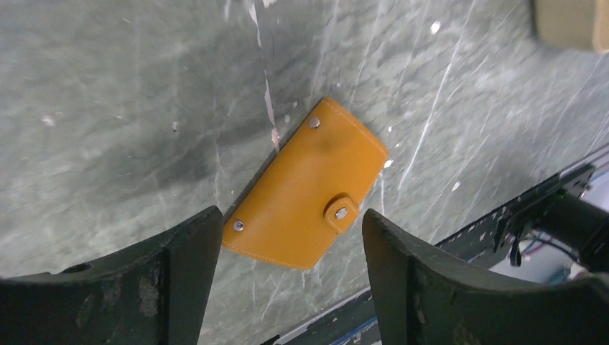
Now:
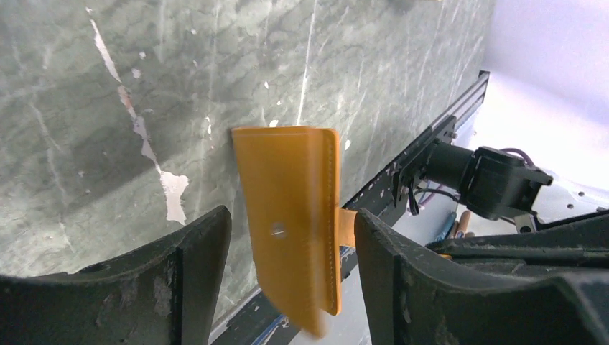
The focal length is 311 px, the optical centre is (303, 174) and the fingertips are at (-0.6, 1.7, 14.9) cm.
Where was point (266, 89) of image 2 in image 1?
[388, 133]
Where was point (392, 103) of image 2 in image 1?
[516, 148]
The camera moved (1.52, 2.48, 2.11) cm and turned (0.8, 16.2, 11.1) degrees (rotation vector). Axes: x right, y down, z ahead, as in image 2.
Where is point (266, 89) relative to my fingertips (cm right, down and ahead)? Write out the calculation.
Match in image 1: (388, 133)
Lens distortion: small
Without the rotation = (388, 133) rotated by (-0.8, -16.2, -11.1) degrees = (290, 132)
Parallax in y = 132 − 89 = 43 px
Pixels from centre = 132 − 174 = -42 px
Depth = (focal length × move down − pixels from centre × move ahead) ÷ parallax = (311 × 2.48 − (-42) × 2.11) ÷ 43 = (771.28 − (-88.62)) ÷ 43 = 859.9 ÷ 43 = 20.0 cm
Right of the camera = (x − centre x) × depth ÷ focal length = (266 − 303) × 20.0 ÷ 311 = -2.4 cm
Down from the camera = (y − centre y) × depth ÷ focal length = (89 − 174) × 20.0 ÷ 311 = -5.5 cm
Offset = (right, down, depth) − fingertips = (-2.4, -5.5, 20.0) − (-0.6, 1.7, 14.9) = (-1.8, -7.2, 5.1) cm
Between the fingers? no
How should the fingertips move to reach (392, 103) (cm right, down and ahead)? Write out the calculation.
Match in image 1: (516, 148)
Lens distortion: small
Without the rotation = (516, 148) rotated by (-0.8, -16.2, -11.1) degrees = (398, 128)
Parallax in y = 128 − 103 = 25 px
Pixels from centre = 128 − 174 = -46 px
Depth = (focal length × move down − pixels from centre × move ahead) ÷ parallax = (311 × 2.48 − (-46) × 2.11) ÷ 25 = (771.28 − (-97.06)) ÷ 25 = 868.34 ÷ 25 = 34.7 cm
Right of the camera = (x − centre x) × depth ÷ focal length = (392 − 303) × 34.7 ÷ 311 = 9.9 cm
Down from the camera = (y − centre y) × depth ÷ focal length = (103 − 174) × 34.7 ÷ 311 = -7.9 cm
Offset = (right, down, depth) − fingertips = (9.9, -7.9, 34.7) − (-0.6, 1.7, 14.9) = (10.5, -9.6, 19.8) cm
Between the fingers? no
